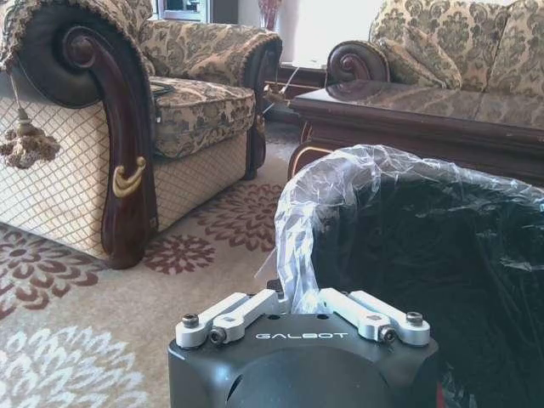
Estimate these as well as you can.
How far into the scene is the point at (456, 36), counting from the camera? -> Approx. 6.7 feet.
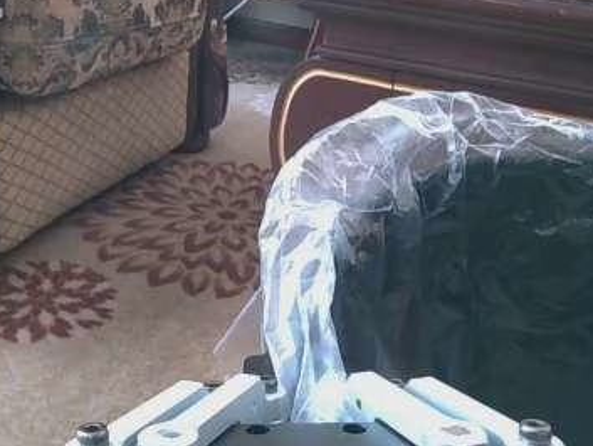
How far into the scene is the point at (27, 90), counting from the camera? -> Approx. 3.0 feet.
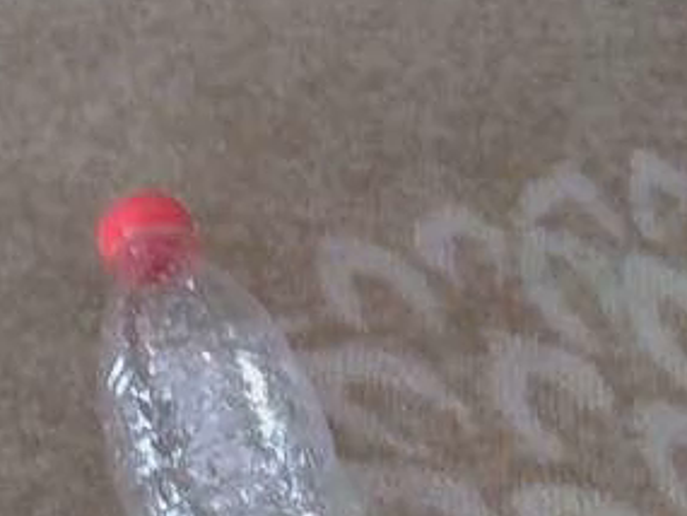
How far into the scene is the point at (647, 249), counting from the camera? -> Approx. 1.2 feet.
